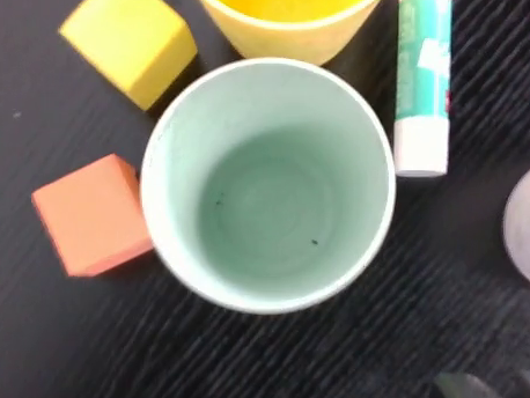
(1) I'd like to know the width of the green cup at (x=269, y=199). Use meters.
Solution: Approximately 0.072 meters
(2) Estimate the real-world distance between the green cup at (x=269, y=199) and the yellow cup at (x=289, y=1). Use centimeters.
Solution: Approximately 8.6 centimeters
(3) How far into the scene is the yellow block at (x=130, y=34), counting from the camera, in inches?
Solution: Approximately 10.7 inches
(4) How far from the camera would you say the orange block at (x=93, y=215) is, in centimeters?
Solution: Approximately 27.1 centimeters
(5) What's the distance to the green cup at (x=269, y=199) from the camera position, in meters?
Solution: Approximately 0.283 meters
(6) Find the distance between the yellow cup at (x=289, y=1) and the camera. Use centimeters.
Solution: Approximately 29.7 centimeters
